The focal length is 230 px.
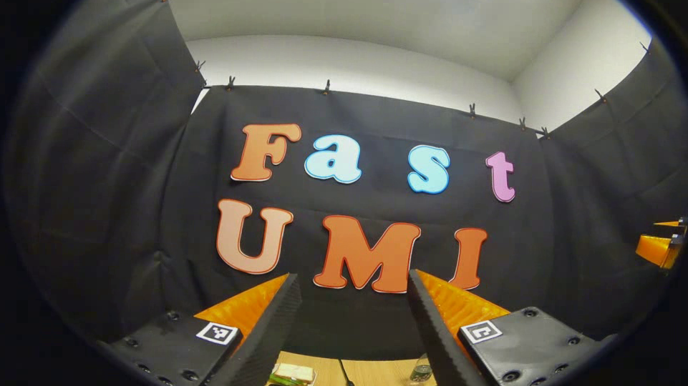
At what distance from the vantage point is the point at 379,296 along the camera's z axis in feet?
2.406

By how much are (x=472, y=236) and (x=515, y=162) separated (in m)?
0.469

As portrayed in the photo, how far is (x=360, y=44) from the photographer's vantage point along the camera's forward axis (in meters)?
1.836

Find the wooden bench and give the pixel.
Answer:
(374, 376)

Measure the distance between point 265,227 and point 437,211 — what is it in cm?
63.3

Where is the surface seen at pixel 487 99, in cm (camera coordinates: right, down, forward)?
(141.3, -100.4, 173.8)

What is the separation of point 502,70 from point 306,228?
8.767 feet

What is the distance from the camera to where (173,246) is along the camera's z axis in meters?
0.709

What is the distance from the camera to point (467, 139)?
914mm

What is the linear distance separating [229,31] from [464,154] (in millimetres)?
2802

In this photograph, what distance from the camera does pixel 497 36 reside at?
4.166 ft

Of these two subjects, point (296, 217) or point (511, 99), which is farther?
point (511, 99)

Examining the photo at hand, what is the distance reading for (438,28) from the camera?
146.8cm

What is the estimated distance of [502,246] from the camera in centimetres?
71.5

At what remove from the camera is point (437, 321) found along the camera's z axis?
3.25 inches

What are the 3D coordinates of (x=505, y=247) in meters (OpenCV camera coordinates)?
(0.626, 0.264, 0.709)

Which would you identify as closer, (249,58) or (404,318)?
(404,318)

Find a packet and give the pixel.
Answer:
(293, 374)

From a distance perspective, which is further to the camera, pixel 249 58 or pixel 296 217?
pixel 249 58

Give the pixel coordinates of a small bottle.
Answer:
[420,372]
